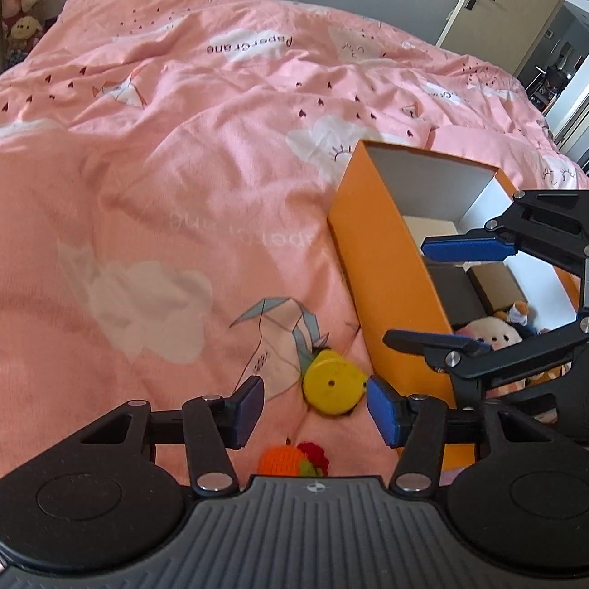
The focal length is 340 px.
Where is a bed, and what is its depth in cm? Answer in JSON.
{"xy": [142, 190], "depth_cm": 29.3}
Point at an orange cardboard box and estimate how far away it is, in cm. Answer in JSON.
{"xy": [387, 272], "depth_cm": 28.0}
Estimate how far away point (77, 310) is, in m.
0.192
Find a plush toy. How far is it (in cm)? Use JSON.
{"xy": [493, 333], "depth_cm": 28.5}
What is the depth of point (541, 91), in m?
3.048
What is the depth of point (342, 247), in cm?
35.7
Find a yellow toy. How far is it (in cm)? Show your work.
Pixel: (332, 388)
Opposite edges: (307, 368), (357, 403)
Size in the image = √((357 − 307)² + (403 − 368)²) = 61 px
True size ≈ 5.3 cm
Depth = focal length × true size ÷ size in the image = 340 × 5.3 ÷ 61 = 29.5 cm
